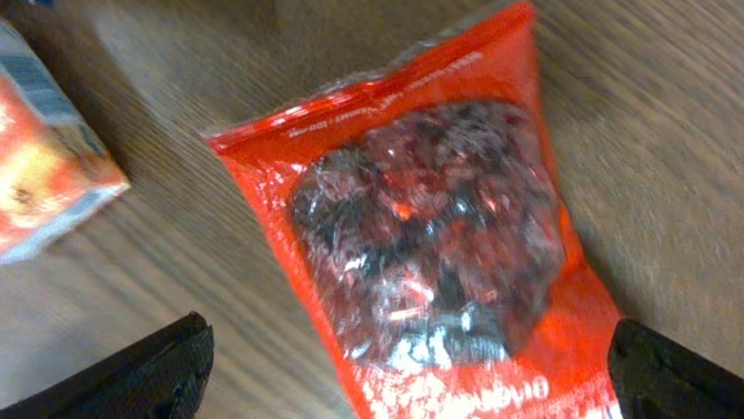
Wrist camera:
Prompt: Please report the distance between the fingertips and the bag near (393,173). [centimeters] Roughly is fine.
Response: 5

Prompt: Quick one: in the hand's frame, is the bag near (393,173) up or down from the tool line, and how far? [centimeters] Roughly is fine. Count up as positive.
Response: +2

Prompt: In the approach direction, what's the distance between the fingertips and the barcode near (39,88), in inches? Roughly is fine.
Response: 3

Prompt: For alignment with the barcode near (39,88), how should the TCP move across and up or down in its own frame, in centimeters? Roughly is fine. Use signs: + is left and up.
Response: [+13, +4]

